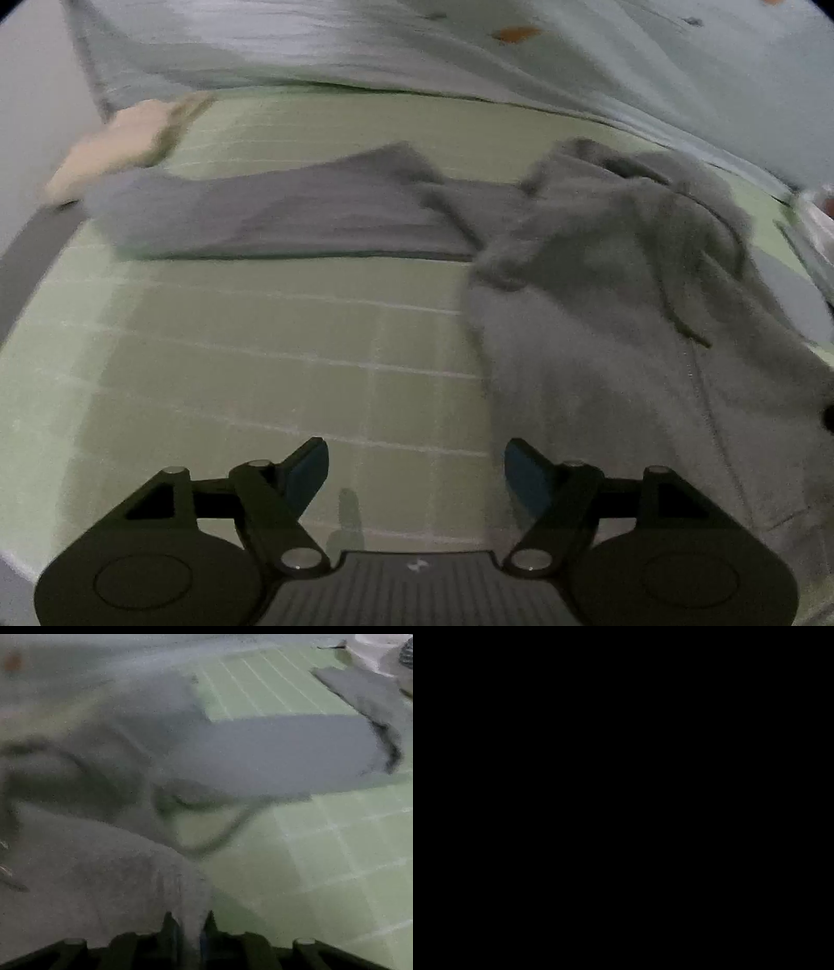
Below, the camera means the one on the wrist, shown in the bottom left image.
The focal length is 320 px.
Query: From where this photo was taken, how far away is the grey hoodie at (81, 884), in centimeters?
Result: 16.3 cm
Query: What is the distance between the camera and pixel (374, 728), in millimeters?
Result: 295 mm
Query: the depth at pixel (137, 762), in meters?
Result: 0.273 m
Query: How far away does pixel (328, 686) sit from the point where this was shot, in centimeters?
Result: 38.1 cm
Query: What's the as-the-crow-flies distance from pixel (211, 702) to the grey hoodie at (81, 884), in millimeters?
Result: 283 mm
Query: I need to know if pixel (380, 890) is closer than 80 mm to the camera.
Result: No
